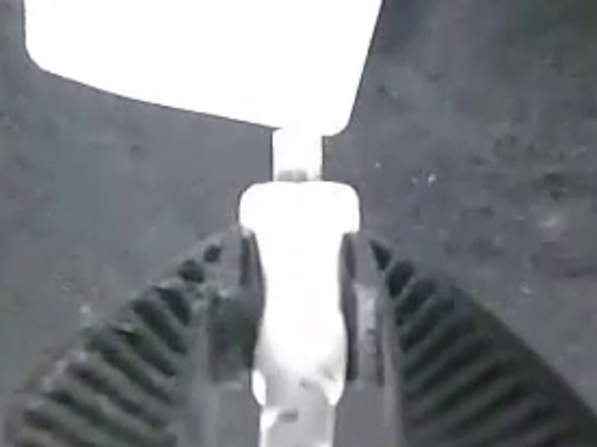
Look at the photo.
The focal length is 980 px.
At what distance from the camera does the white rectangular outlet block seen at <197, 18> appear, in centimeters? about 13.7 cm
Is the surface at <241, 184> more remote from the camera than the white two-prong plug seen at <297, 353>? yes
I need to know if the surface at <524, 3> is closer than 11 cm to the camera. no
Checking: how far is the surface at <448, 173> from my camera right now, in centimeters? about 17.8 cm
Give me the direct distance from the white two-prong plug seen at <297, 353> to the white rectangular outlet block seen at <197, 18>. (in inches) about 1.9 in
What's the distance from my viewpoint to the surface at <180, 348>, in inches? about 4.3 in
